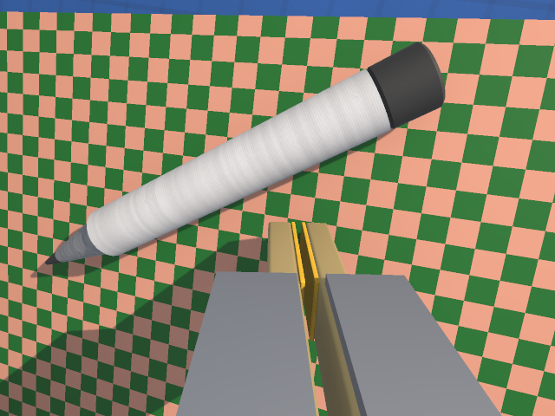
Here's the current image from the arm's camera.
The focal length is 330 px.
Which is nearer to us in this shot, the marker at (266,153) or the surface at (169,33)? the marker at (266,153)
Quick one: depth of the surface at (84,10)? 122 millimetres
How much distance separates the camera from the surface at (216,94)? 112 millimetres
I need to know: is the surface at (103,64) over 300 millimetres from the camera? Return a boolean. false
Looking at this photo, what's the depth of the surface at (257,20)? 106 millimetres
